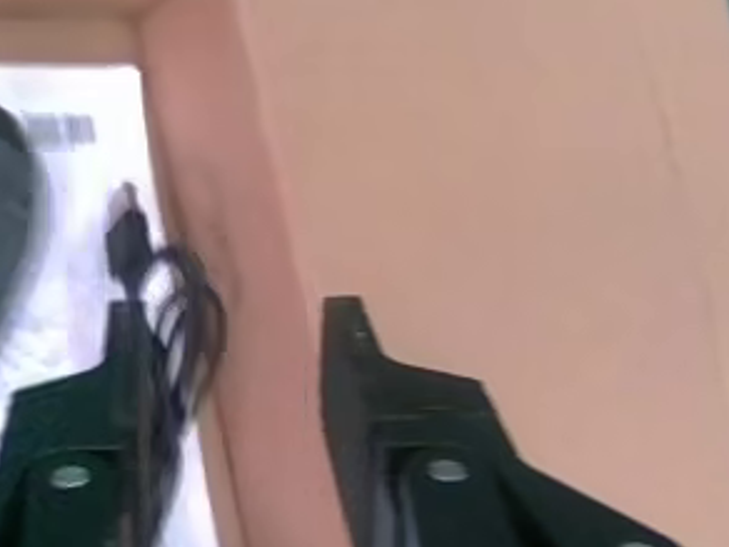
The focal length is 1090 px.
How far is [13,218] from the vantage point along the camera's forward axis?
0.305 m

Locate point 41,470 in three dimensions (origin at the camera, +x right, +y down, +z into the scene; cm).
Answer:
(-3.3, 2.0, 10.5)

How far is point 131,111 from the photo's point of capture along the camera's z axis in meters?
0.360

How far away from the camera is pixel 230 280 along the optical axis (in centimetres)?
34.6

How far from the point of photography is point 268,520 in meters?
0.341

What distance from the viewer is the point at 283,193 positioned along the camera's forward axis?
32.9 cm

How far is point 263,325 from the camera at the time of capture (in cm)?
33.8

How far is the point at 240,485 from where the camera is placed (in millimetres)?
349

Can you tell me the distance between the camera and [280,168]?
33.0cm

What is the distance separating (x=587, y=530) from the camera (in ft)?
0.340
